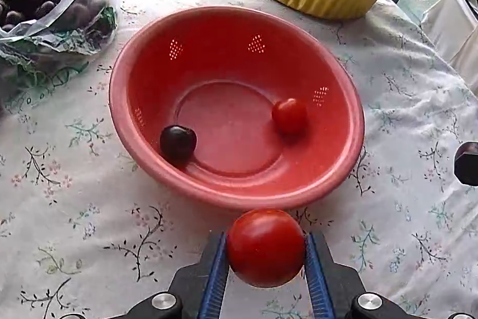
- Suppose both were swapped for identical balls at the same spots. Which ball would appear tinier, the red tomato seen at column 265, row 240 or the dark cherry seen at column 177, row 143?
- The dark cherry
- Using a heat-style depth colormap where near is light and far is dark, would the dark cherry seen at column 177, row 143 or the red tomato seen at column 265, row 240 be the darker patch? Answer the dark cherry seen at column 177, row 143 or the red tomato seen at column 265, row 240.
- The dark cherry
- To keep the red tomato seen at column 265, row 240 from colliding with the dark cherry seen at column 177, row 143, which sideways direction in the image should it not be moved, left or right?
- Left
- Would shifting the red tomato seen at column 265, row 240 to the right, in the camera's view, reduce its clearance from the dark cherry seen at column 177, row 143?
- No
